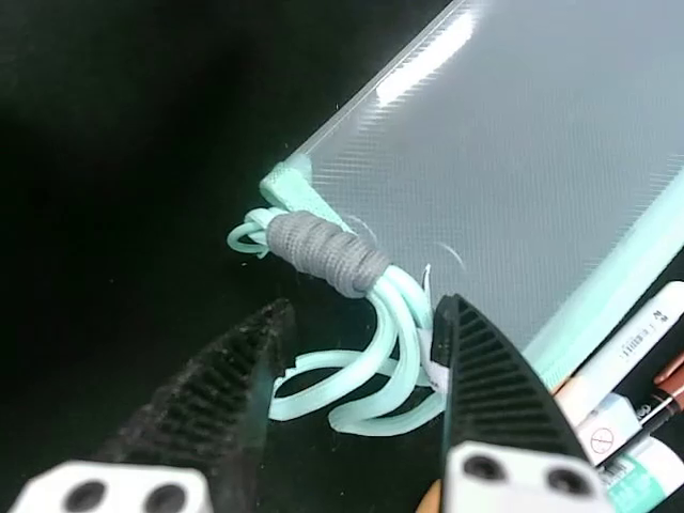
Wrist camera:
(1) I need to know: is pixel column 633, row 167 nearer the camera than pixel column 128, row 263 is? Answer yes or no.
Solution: No
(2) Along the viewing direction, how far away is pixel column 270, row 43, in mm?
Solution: 174 millimetres
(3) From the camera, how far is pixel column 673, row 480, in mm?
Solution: 179 millimetres
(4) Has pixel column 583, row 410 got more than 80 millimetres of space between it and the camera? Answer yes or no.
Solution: Yes
